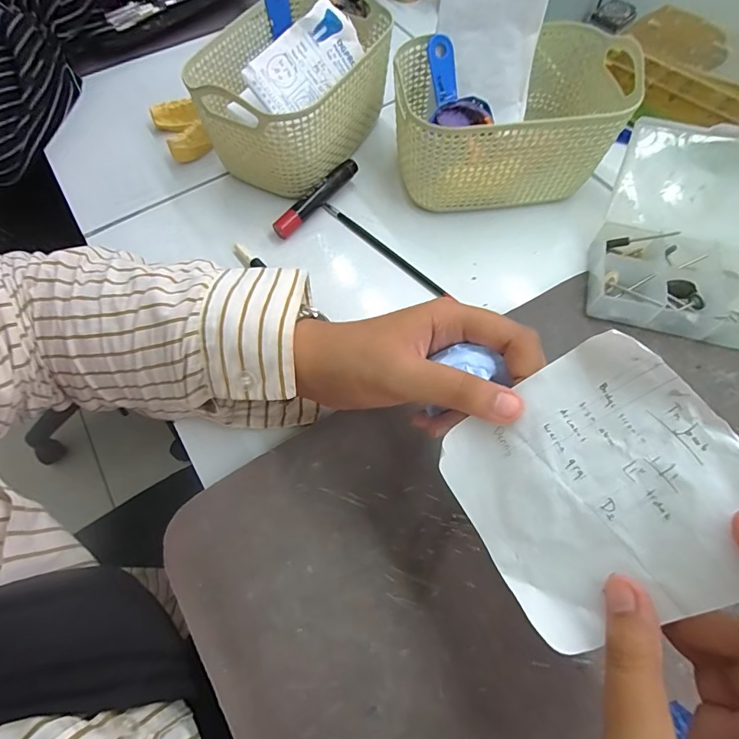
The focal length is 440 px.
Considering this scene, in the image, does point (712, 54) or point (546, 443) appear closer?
point (546, 443)

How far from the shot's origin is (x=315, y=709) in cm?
22.0

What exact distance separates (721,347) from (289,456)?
302mm

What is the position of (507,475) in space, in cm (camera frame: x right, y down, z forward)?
(6.1, 4.8, 19.9)

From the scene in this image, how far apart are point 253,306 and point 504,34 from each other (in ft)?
0.948

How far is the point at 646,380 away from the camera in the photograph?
6.90 inches

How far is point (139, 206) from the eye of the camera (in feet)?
1.235

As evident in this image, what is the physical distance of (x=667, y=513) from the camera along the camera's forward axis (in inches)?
6.62

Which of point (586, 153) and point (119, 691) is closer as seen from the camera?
point (119, 691)

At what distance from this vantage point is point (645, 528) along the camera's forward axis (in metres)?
0.171

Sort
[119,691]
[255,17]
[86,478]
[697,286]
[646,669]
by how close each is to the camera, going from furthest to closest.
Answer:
1. [86,478]
2. [255,17]
3. [697,286]
4. [119,691]
5. [646,669]

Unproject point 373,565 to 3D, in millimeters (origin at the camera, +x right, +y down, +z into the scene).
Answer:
(1, 112, 249)

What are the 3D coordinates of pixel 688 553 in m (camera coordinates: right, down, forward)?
(0.114, 0.066, 0.162)

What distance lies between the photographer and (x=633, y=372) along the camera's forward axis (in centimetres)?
17.7

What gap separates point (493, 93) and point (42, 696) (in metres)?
0.464

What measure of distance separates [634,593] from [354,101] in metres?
0.364

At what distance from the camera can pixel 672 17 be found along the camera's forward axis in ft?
1.338

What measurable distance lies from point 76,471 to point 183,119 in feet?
3.213

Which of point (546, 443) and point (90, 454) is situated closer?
point (546, 443)

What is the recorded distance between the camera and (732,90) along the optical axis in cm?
35.8

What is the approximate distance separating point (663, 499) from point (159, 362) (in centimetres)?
25.2

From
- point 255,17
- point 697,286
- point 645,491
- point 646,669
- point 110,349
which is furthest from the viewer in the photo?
point 255,17

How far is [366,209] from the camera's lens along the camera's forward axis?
1.225ft
